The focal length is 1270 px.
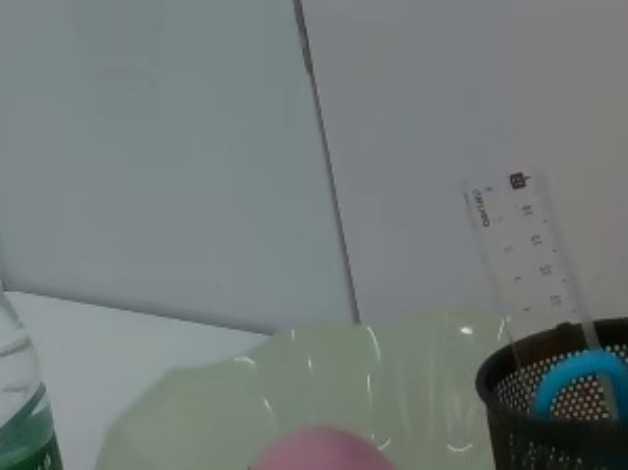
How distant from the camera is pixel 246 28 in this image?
734 millimetres

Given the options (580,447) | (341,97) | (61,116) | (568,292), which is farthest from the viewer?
(61,116)

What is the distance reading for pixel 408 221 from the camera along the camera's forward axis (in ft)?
2.278

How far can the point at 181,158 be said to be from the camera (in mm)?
822

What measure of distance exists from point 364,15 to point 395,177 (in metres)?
0.089

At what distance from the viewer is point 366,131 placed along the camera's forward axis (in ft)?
2.278

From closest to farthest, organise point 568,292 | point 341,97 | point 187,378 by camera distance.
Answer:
point 568,292 → point 187,378 → point 341,97

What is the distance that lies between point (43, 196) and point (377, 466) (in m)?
0.533

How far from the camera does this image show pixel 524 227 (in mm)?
420

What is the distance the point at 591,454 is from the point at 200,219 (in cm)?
49.5

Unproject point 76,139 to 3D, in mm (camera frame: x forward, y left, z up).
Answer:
(906, 171, 68)

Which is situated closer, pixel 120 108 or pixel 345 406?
pixel 345 406

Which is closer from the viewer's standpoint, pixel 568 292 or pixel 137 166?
pixel 568 292

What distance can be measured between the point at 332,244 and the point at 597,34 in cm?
22.9

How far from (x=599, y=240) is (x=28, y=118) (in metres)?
0.492

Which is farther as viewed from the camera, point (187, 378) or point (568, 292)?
point (187, 378)

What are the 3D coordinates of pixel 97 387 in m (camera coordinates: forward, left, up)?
(0.772, 0.131, -0.092)

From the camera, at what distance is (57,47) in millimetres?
882

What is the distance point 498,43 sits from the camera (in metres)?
0.610

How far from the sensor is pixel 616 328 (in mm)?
423

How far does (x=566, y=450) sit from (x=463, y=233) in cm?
31.1

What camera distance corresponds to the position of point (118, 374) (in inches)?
30.98

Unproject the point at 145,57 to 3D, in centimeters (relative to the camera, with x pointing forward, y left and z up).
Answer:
(81.3, 10.9, 11.5)
